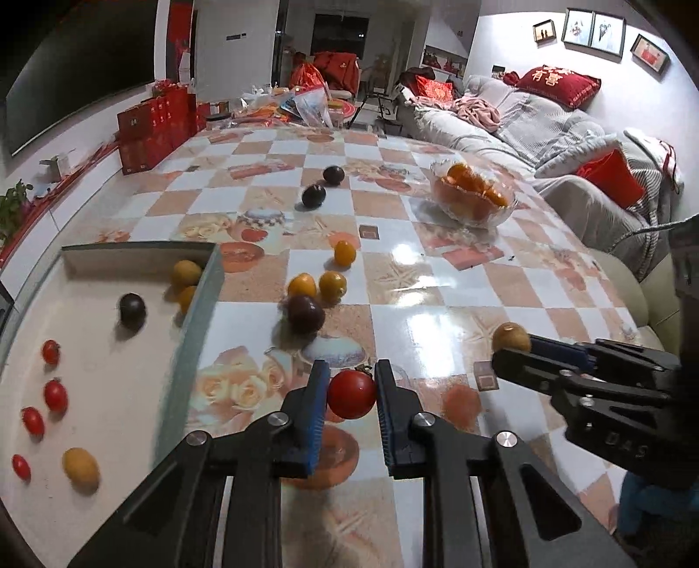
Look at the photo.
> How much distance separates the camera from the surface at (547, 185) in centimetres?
68.1
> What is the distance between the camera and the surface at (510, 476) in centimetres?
4.6
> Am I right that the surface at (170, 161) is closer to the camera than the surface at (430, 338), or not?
No.
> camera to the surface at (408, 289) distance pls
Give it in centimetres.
22.6
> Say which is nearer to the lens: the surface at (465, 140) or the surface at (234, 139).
surface at (234, 139)
